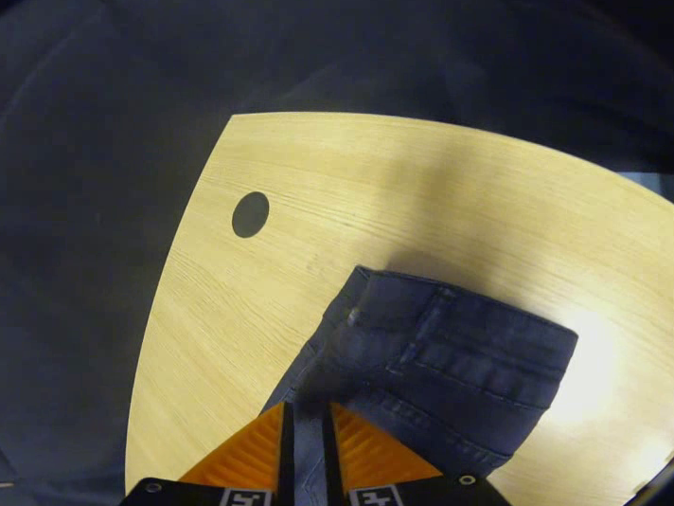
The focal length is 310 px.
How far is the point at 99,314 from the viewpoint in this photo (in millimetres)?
306

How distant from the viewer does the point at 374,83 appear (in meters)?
0.453

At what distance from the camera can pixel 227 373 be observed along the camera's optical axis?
277mm

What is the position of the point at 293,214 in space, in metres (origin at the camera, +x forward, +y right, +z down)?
(0.278, -0.039, -0.041)

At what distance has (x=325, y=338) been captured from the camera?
0.751 feet

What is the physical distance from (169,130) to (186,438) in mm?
458

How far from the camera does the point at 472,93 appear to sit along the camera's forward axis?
0.501 m

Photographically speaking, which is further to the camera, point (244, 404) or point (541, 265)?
point (244, 404)

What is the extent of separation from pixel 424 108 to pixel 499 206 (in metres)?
0.432

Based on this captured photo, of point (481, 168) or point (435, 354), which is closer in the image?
point (435, 354)

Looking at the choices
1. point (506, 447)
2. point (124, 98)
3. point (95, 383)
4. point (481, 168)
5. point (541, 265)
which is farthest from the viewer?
point (95, 383)

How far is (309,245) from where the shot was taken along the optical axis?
10.29 inches

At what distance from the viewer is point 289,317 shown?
0.254 meters

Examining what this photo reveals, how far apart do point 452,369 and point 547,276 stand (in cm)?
9.2

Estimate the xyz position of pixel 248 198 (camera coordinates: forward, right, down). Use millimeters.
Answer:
(317, -95, -69)

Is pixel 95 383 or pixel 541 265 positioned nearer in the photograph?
pixel 541 265

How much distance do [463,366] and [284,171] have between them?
256 millimetres

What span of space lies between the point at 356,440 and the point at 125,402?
0.518 metres

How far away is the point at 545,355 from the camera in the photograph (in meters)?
0.136

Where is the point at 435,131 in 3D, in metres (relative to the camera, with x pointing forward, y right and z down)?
(0.225, 0.084, -0.115)

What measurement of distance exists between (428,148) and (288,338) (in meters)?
0.216

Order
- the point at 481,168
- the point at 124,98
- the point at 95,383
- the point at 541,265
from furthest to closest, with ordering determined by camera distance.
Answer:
the point at 95,383 → the point at 124,98 → the point at 481,168 → the point at 541,265

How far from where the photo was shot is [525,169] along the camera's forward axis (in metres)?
0.182
